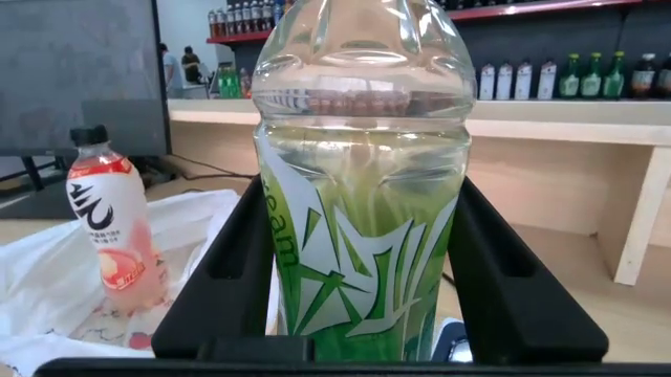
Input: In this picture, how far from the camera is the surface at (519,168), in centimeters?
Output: 46.7 centimeters.
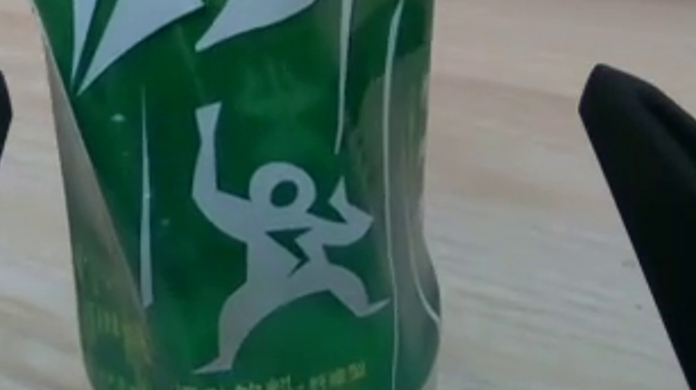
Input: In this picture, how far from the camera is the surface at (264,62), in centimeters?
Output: 8.1 centimeters.
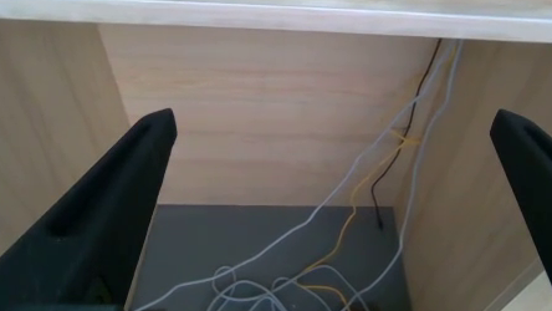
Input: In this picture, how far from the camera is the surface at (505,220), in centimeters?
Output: 63.9 centimeters.
